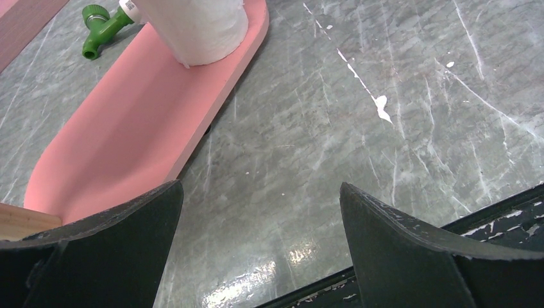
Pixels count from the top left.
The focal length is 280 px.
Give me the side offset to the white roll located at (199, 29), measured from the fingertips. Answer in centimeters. left: 6.9
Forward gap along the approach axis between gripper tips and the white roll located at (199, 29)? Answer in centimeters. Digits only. 19.8
